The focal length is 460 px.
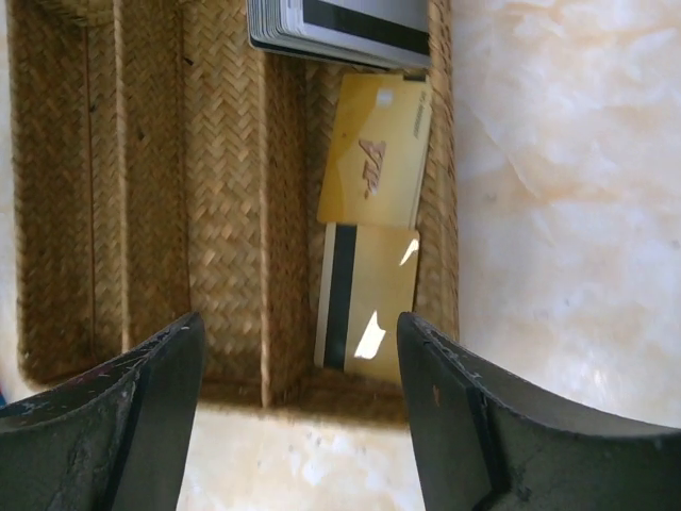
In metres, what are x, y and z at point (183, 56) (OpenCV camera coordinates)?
(-0.105, -0.133, 0.302)

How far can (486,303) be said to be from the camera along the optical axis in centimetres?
25.2

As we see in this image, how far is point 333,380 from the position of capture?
26.9 centimetres

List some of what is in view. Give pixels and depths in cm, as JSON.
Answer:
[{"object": "woven tray", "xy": [223, 160], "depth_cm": 29.4}, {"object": "tan-yellow card", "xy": [376, 151], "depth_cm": 26.4}]

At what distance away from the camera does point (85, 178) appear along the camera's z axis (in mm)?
322

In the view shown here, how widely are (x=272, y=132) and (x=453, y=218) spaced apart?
0.332 feet

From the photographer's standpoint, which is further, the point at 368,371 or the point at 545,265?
the point at 368,371

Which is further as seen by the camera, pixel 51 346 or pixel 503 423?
pixel 51 346

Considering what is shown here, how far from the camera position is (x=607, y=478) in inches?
2.02

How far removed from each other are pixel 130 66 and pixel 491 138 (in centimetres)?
20.6

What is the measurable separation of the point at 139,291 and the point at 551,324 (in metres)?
0.230

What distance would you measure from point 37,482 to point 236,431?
258 millimetres

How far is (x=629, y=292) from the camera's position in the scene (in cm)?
23.4

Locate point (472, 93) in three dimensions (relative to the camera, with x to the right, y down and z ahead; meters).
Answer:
(0.071, -0.088, 0.253)

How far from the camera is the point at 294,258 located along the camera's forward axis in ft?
0.848

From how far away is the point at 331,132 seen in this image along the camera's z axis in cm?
27.3

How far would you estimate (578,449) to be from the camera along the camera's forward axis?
0.171 ft

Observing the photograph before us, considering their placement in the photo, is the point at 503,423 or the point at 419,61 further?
the point at 419,61
